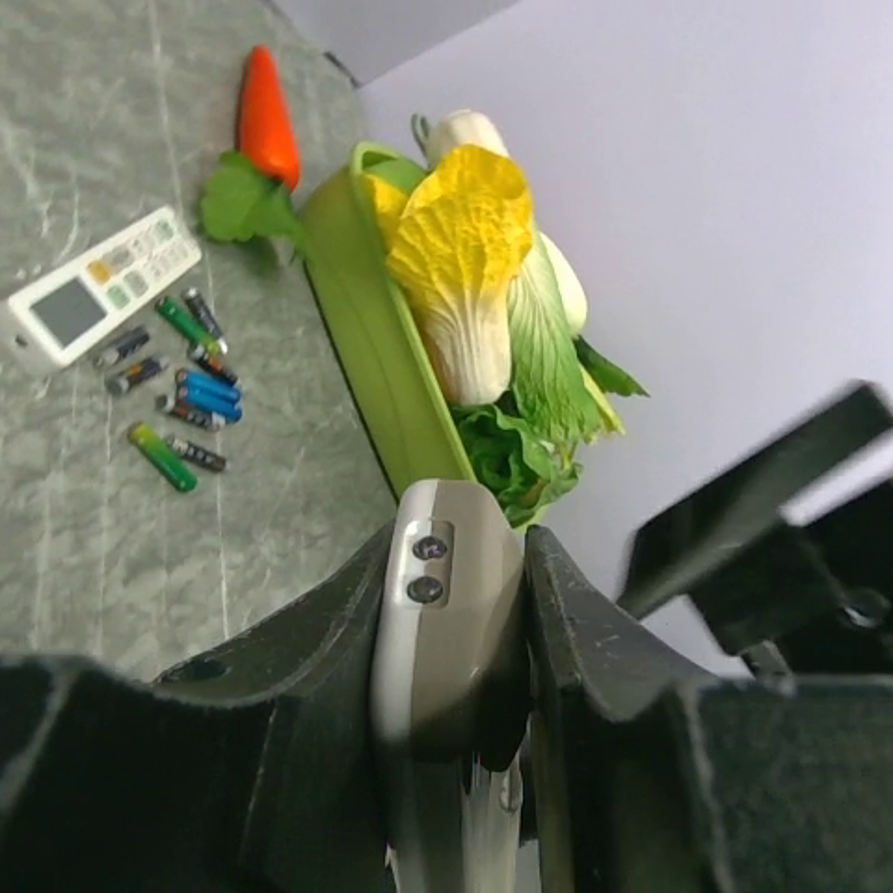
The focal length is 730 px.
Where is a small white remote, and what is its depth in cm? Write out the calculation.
Position in the image: (53, 320)
Opposite edges: (76, 258), (116, 327)
Size in pixels = sqrt((116 - 76)^2 + (327 - 258)^2) = 80 px
Actual size: about 3.6 cm
Distance = focal length * actual size / size in pixels = 730 * 3.6 / 80 = 32.9 cm
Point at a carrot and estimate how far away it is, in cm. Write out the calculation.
Position in the image: (265, 119)
Opposite edges: (239, 126), (290, 114)
Size in pixels = sqrt((290 - 239)^2 + (126 - 114)^2) = 52 px
Actual size: about 4.0 cm
Distance = focal length * actual size / size in pixels = 730 * 4.0 / 52 = 56.2 cm
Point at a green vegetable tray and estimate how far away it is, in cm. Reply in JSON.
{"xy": [367, 317], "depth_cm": 56.4}
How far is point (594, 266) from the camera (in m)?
0.826
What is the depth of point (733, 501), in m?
0.237
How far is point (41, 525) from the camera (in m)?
0.302
